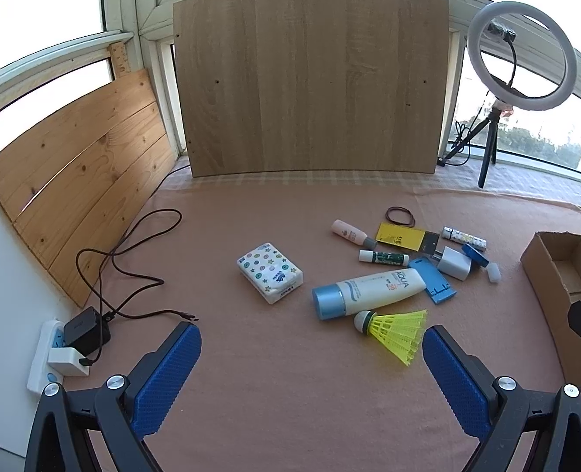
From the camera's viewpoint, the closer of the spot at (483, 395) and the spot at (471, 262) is the spot at (483, 395).
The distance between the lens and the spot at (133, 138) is 19in.
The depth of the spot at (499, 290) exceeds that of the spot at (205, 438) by 4in.
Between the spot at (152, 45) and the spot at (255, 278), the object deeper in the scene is the spot at (152, 45).
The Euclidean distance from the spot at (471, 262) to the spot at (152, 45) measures 31in.
